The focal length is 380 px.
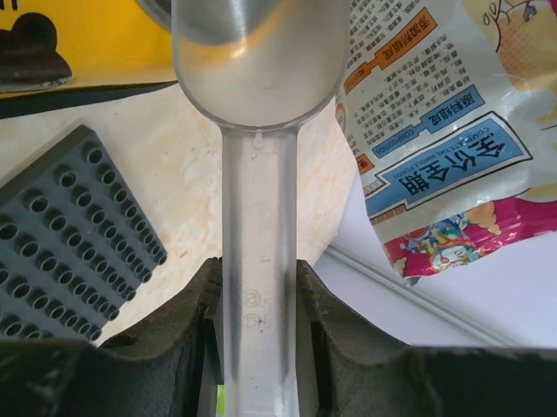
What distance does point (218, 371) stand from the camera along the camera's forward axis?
0.308ft

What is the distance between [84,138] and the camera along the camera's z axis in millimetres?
168

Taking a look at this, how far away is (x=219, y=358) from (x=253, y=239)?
36 mm

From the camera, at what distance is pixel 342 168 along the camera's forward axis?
67.9 centimetres

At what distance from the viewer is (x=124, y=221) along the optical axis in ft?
0.708

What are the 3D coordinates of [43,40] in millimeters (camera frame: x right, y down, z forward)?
(-63, -45, 98)

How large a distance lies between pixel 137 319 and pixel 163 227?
0.087 m

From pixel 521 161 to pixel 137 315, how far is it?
11.01 inches

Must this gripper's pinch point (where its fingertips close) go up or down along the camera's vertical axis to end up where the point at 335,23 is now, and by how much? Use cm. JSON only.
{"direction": "up", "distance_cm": 7.4}

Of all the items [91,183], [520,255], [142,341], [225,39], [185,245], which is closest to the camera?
[142,341]

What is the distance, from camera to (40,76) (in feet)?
0.340

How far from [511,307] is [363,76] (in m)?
0.807

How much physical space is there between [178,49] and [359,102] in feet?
0.478

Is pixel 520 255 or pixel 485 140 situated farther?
pixel 520 255

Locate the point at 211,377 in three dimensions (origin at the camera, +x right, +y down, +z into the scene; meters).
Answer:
(-0.015, 0.038, 0.084)

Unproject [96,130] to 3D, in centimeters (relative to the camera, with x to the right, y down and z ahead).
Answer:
(-8.9, -3.8, 18.0)

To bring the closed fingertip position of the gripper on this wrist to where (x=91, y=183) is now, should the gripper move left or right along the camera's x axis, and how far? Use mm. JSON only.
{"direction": "left", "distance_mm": 84}

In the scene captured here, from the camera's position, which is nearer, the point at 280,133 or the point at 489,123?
the point at 280,133

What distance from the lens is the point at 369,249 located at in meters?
0.930

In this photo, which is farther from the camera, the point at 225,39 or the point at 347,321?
the point at 225,39

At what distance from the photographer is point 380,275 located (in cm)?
94.2

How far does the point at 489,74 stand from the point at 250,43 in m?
0.131

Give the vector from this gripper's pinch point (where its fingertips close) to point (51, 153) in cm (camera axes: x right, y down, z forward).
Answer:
(-9.2, -4.6, 1.3)

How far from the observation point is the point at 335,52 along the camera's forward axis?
109 millimetres

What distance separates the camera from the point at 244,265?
0.382 ft

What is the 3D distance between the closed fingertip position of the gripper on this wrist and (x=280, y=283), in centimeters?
3.2

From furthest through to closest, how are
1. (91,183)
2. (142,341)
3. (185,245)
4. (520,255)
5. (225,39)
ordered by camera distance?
(520,255)
(185,245)
(91,183)
(225,39)
(142,341)
